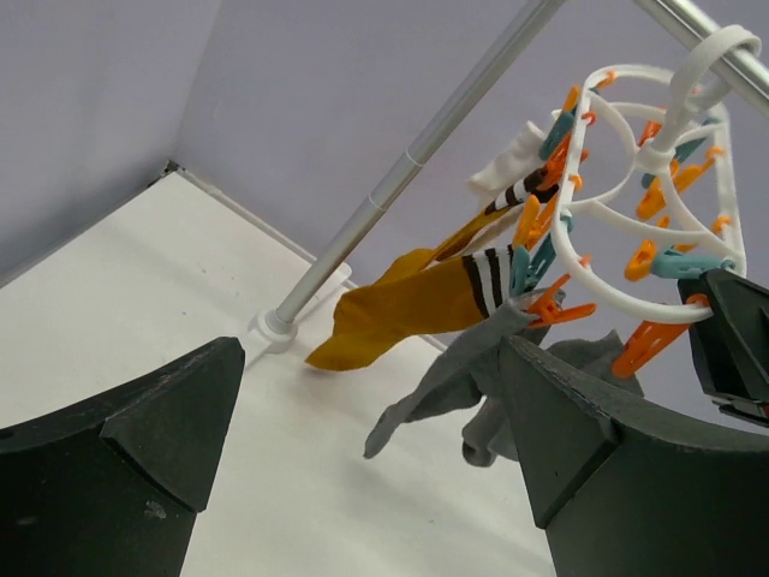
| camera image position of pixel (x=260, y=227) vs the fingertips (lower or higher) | higher |
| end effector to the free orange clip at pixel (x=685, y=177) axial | 19.5 cm |
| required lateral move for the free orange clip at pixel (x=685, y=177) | right |
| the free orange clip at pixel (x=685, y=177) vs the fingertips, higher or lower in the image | higher |
